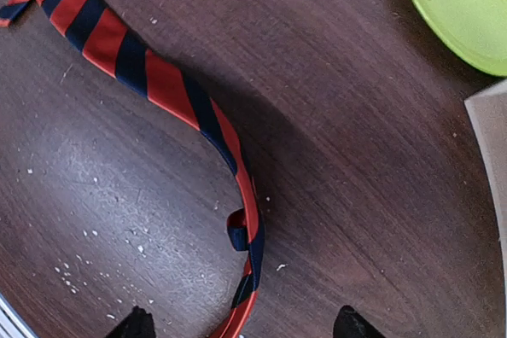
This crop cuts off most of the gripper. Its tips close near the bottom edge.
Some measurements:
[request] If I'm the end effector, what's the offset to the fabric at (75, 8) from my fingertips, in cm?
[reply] left: 13.3 cm, up: 13.2 cm and forward: 15.7 cm
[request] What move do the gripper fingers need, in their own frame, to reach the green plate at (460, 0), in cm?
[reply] right: 17.8 cm, up: 14.9 cm and forward: 13.8 cm
